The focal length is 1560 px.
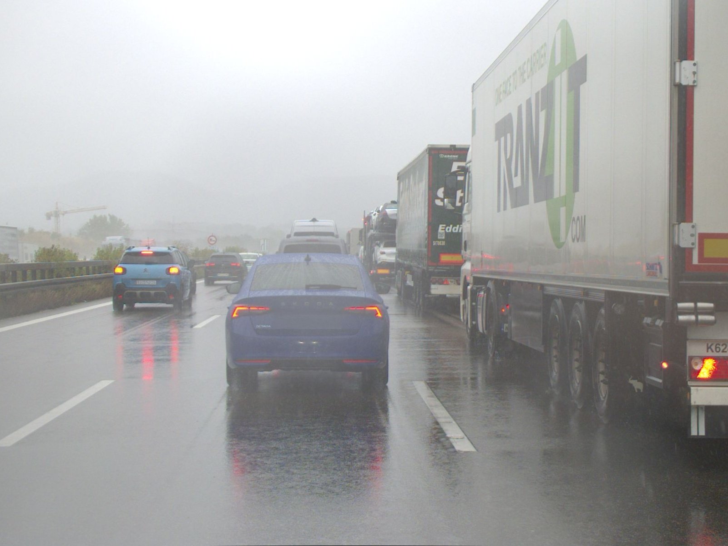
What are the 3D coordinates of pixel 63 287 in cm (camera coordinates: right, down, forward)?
(-781, 39, 4039)

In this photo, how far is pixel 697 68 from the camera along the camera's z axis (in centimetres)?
1002

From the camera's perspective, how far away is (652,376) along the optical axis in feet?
33.1

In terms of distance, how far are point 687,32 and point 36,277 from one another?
36384mm

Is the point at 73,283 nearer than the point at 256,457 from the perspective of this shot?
No

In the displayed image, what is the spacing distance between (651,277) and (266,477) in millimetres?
6592

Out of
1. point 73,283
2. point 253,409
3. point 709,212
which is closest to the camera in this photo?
point 709,212

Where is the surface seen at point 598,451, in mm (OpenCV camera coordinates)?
(1503, 1137, 10028)

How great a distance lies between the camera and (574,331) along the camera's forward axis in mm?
10160

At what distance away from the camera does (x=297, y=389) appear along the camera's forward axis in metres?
15.8

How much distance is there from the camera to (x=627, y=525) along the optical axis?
1008cm

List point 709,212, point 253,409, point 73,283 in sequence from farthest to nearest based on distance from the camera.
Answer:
point 73,283 > point 253,409 > point 709,212

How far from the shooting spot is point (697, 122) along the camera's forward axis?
396 inches

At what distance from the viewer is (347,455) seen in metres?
15.8

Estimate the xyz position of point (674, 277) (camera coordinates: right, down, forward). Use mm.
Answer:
(2007, 30, 10132)

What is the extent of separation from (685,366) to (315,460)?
634 cm

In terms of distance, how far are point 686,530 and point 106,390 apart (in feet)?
26.9

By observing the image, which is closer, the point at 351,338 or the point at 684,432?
the point at 684,432

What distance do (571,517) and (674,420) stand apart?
919 mm

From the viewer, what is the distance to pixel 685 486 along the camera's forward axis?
9.99m

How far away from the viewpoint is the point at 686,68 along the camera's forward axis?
10.0m

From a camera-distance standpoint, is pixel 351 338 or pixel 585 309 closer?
pixel 585 309

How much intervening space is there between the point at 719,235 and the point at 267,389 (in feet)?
22.2
